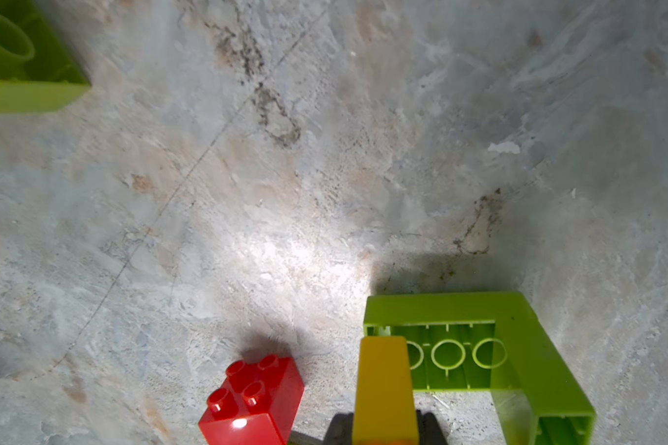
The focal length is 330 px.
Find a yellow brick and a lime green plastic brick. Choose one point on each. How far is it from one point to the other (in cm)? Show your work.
Yellow brick: pixel (384, 414), depth ~ 8.0 cm
Lime green plastic brick: pixel (18, 78), depth ~ 10.0 cm
Gap across the image ~ 14.0 cm
Depth gap = 10.0 - 8.0 = 2.0 cm
Distance = sqrt(gap across the image**2 + depth gap**2) = sqrt(14.0**2 + 2.0**2) = 14.1 cm
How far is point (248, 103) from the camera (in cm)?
11.9
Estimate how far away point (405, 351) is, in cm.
9.9
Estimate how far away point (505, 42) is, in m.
0.111
